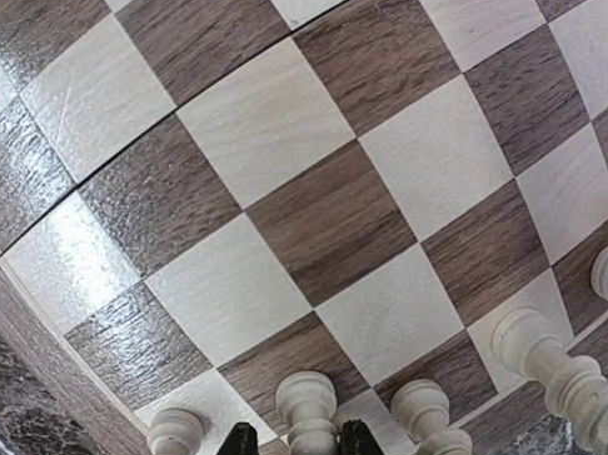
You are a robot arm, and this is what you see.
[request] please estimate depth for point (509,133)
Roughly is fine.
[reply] 4 inches
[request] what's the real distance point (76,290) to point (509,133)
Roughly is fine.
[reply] 5 inches
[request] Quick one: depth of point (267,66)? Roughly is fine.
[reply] 4 inches
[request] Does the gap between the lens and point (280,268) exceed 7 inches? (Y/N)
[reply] N
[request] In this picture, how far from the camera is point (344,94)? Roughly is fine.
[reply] 4 inches
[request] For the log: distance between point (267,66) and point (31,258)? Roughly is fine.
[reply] 3 inches
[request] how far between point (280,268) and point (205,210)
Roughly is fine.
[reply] 1 inch
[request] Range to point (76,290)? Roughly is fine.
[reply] 4 inches
